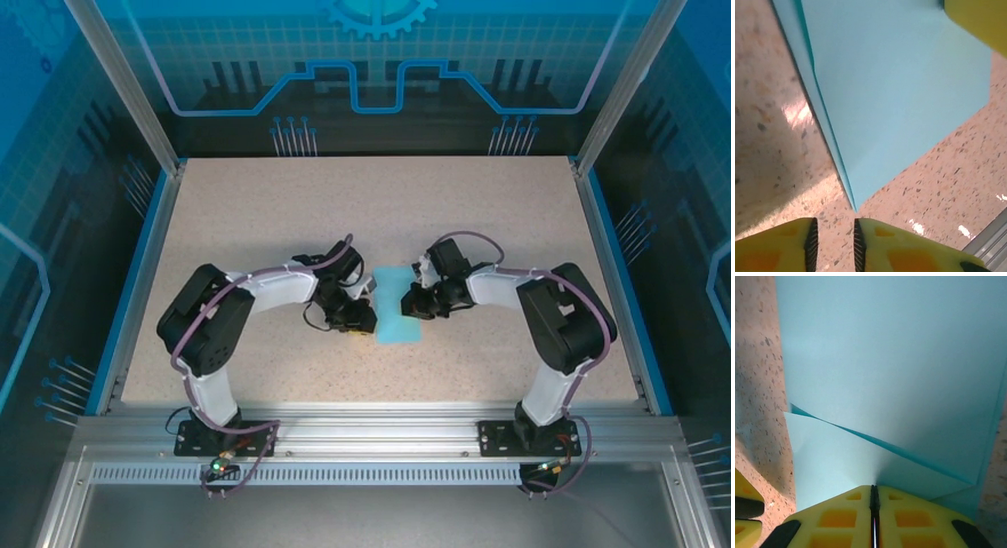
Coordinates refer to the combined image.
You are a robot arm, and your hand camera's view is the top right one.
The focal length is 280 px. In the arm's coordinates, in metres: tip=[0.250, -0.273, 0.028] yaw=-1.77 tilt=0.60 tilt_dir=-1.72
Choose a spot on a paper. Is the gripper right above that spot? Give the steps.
Paper: at (888, 67)
Spot straight below the gripper: (809, 201)
Offset right in the image ≈ 0.035 m
Offset up in the image ≈ 0.047 m
Image right, in the arm's axes = (cos(yaw), sin(yaw)) = (cos(-1.77), sin(-1.77)) = (-0.198, -0.980)
Image up, in the arm's axes = (-sin(yaw), cos(yaw)) = (0.980, -0.198)
Move = offset right · image right + offset up · image up = 0.035 · (-0.198, -0.980) + 0.047 · (0.980, -0.198) = (0.039, -0.044) m
Target = tip + move = (0.250, -0.273) + (0.039, -0.044) = (0.289, -0.317) m
Length of the move = √(0.039² + (-0.044)²) = 0.059 m
Lined up (within 0.02 m)? 0.059 ≥ 0.02, so no
